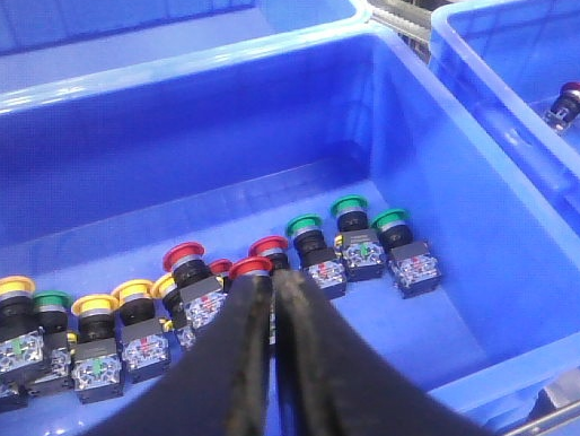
As for the spot at (550, 22) and the spot at (476, 122), the farther away is the spot at (550, 22).
Checking the spot at (465, 94) against the spot at (412, 387), the farther from the camera turns out to be the spot at (465, 94).
In this photo, of the spot at (266, 191) and the spot at (35, 175), the one closer to the camera is the spot at (35, 175).
